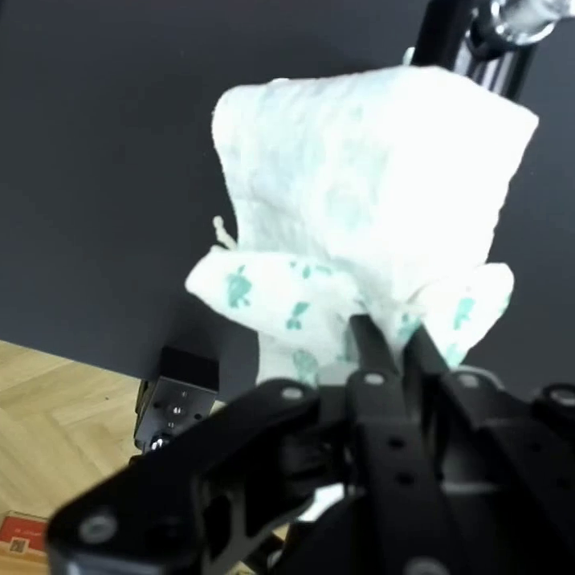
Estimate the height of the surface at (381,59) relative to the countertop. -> Relative to the countertop, the height of the surface at (381,59) is 0.000 m.
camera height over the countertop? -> The lens's height over the countertop is 0.356 m.
